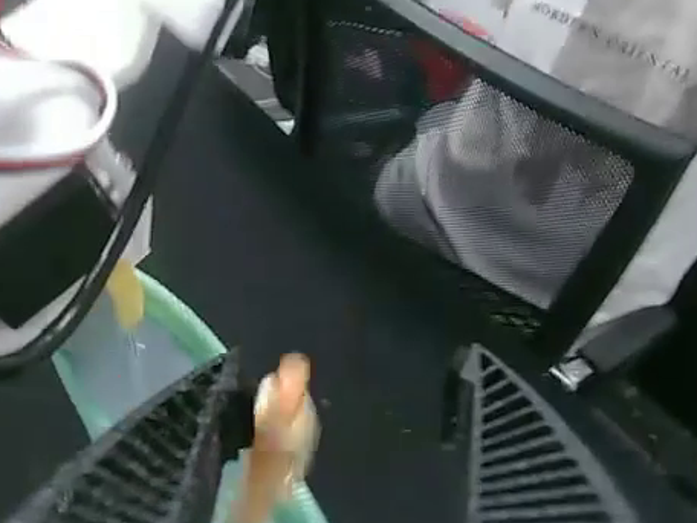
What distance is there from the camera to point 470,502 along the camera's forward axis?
0.093 meters

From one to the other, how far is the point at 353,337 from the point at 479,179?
0.218m

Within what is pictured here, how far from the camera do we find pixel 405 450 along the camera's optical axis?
439mm

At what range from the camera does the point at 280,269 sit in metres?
0.514

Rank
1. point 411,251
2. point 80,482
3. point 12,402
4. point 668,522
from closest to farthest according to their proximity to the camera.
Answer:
point 80,482 < point 12,402 < point 668,522 < point 411,251

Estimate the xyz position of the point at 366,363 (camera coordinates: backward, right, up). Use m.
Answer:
(-0.479, 0.012, -0.070)

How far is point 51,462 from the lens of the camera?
13.87 inches

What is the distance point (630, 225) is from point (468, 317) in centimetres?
13.6

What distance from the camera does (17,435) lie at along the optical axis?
35.7cm

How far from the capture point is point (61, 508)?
0.084 metres

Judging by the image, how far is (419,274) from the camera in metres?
0.569

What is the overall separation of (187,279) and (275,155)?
0.611 ft

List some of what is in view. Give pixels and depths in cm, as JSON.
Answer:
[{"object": "pen", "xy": [269, 445], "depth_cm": 12.5}]

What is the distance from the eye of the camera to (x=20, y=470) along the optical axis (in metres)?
0.345

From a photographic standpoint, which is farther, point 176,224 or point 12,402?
point 176,224

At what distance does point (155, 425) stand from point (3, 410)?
31.0 cm

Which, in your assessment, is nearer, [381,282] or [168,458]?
[168,458]

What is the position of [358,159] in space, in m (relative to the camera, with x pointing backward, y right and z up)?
(-0.705, 0.010, 0.104)
